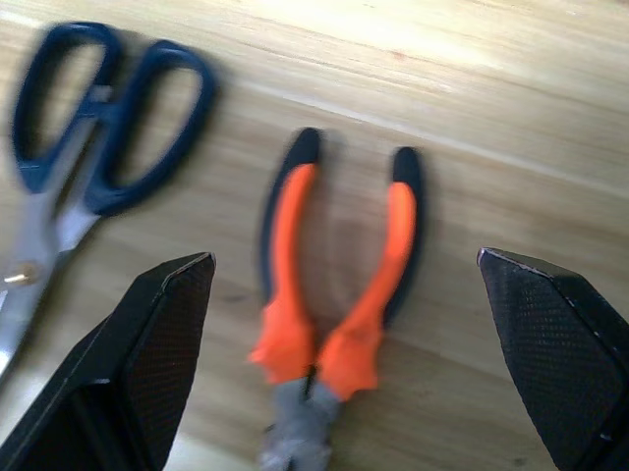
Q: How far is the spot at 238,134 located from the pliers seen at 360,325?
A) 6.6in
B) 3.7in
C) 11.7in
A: B) 3.7in
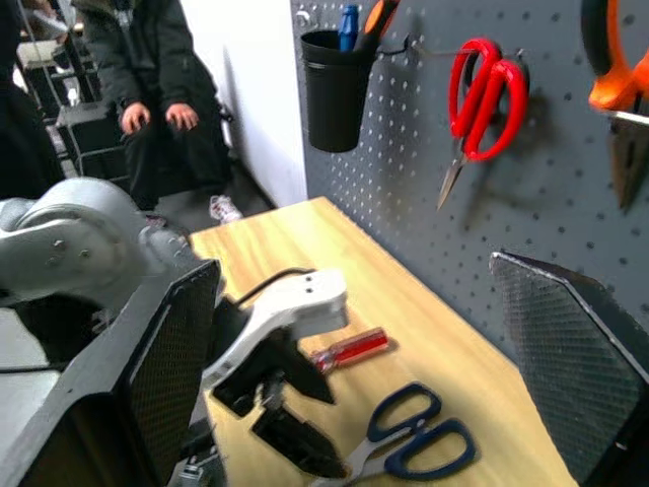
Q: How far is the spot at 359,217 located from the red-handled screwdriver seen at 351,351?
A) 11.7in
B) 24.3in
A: A) 11.7in
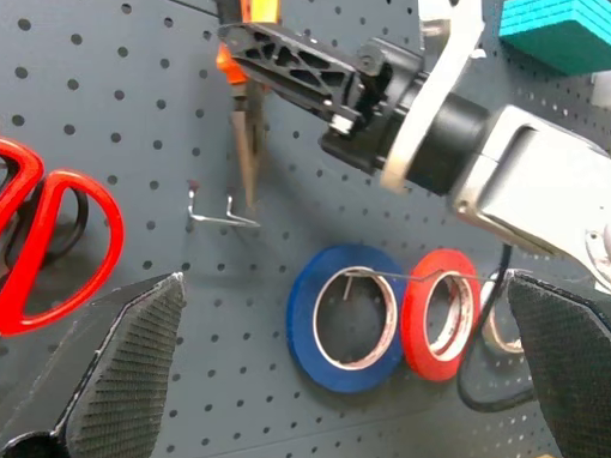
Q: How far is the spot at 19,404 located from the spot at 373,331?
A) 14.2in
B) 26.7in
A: A) 14.2in
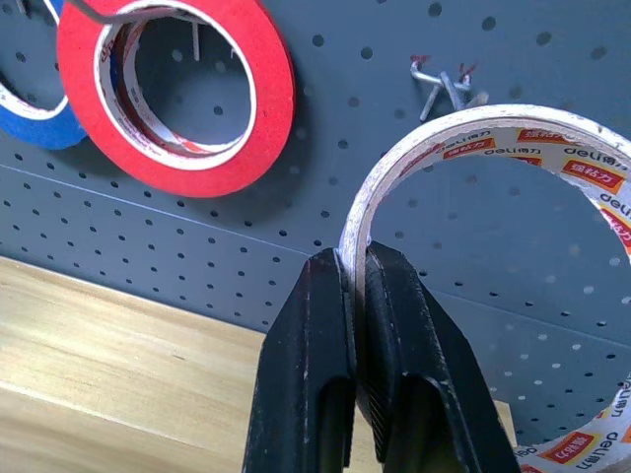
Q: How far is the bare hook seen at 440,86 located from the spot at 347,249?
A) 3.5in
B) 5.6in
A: B) 5.6in
